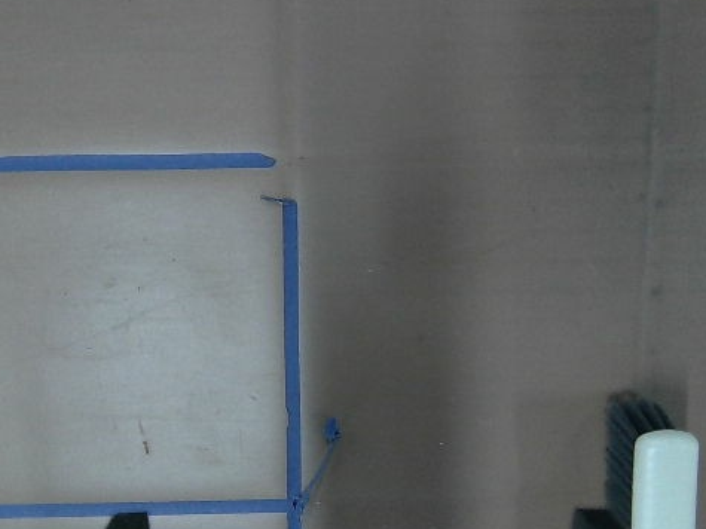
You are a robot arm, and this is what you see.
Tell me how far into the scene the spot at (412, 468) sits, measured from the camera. 19.0 inches
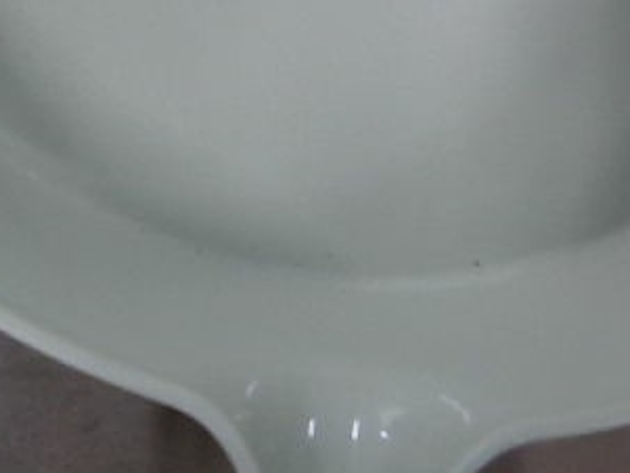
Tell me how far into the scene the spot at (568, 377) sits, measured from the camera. 6.1 inches
